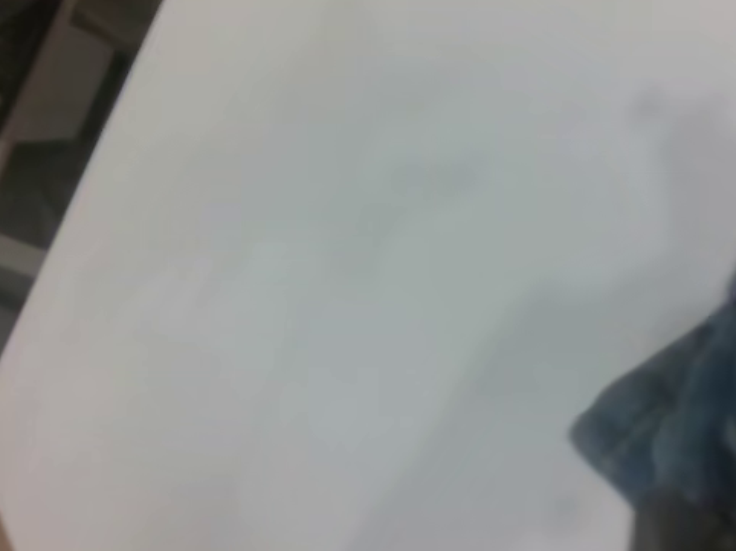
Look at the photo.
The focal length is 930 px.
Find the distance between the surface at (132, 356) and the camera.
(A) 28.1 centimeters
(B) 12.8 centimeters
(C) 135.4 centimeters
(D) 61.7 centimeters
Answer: (D)
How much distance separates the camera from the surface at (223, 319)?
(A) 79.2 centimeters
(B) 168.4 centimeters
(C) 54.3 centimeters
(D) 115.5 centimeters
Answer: (C)
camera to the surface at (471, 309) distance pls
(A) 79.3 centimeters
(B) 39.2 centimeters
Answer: (B)
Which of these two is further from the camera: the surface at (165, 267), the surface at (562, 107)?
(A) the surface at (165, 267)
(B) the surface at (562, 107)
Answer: (A)
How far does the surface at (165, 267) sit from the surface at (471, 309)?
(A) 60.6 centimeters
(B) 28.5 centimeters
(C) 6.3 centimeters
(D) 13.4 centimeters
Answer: (B)
